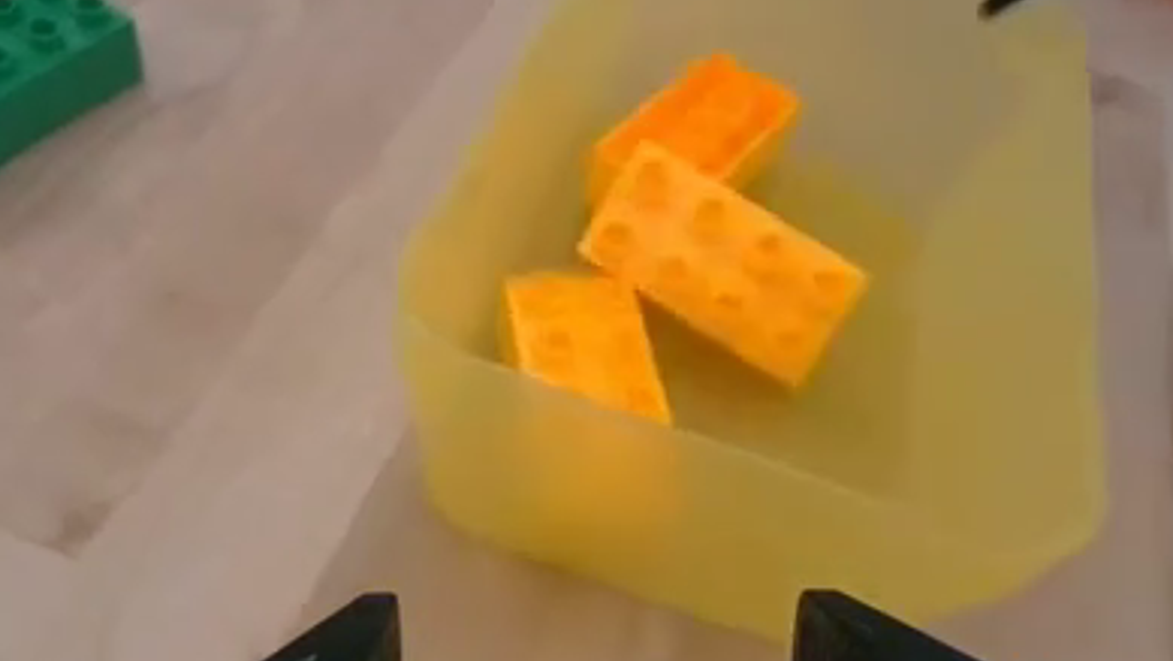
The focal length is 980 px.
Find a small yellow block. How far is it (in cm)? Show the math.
Position in the image: (752, 285)
Edges: (609, 192), (833, 334)
Size in the image = √((833 − 609)² + (334 − 192)²) = 265 px
Physical size ≈ 6.3 cm
Distance = focal length × physical size / size in the image = 980 × 6.3 / 265 = 23.3 cm
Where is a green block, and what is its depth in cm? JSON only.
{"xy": [22, 64], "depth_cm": 24.8}
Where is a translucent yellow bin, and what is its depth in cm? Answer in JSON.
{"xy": [698, 514], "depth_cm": 18.0}
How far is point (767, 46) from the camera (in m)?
0.283
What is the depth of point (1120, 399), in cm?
26.7
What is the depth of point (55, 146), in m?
0.260
